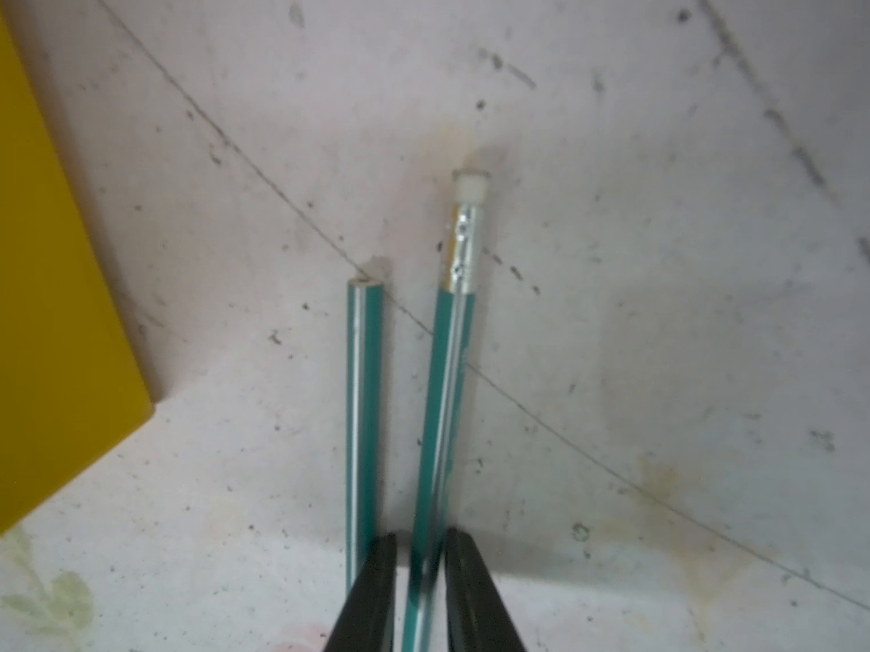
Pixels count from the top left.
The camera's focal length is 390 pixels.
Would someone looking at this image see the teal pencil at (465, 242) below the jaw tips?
No.
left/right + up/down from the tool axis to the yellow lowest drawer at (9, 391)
67 mm to the left; 52 mm up.
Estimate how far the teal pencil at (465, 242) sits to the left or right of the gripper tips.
8 mm to the right.
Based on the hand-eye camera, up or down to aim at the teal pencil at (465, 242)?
Up.
